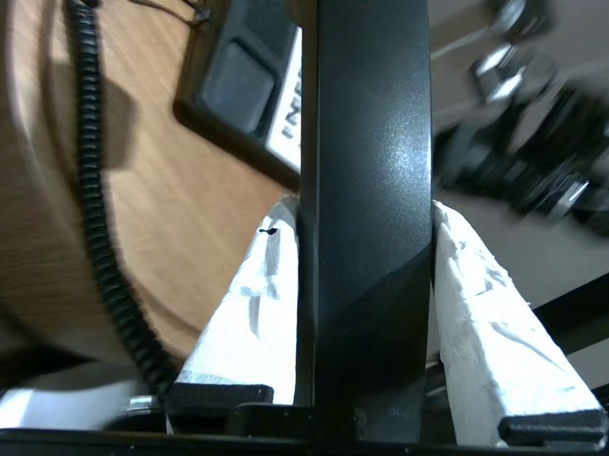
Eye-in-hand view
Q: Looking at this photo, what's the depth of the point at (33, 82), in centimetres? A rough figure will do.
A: About 23 centimetres from the camera.
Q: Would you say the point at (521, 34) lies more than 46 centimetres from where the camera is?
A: yes
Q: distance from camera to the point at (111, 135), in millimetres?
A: The depth is 273 millimetres.
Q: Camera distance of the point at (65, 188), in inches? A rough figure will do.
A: It's about 9 inches away.
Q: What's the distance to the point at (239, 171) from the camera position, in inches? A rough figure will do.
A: Roughly 14 inches.
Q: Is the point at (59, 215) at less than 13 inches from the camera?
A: yes
